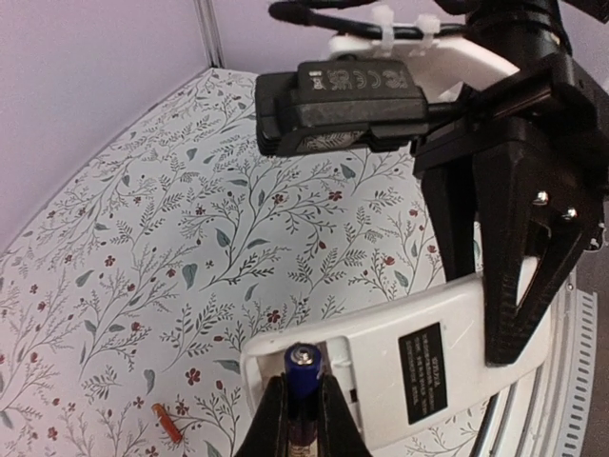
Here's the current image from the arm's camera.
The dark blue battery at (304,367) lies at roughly 8.0 cm from the camera.
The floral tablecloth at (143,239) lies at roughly 39.8 cm from the camera.
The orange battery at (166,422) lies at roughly 25.3 cm from the camera.
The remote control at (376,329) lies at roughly 9.5 cm from the camera.
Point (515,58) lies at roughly 10.2 cm from the camera.
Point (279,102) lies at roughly 9.0 cm from the camera.
